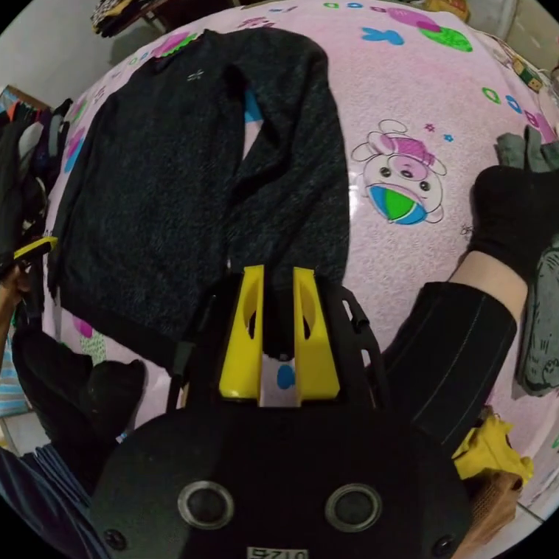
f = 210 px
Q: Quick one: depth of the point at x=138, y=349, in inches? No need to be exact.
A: 12in.
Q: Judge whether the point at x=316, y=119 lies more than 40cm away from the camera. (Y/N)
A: N.
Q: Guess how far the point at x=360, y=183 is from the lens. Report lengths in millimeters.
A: 225mm.
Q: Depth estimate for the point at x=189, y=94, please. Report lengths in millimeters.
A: 285mm.
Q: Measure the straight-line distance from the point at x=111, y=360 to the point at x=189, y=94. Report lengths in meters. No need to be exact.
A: 0.56m.
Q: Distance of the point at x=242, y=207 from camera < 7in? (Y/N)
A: N.
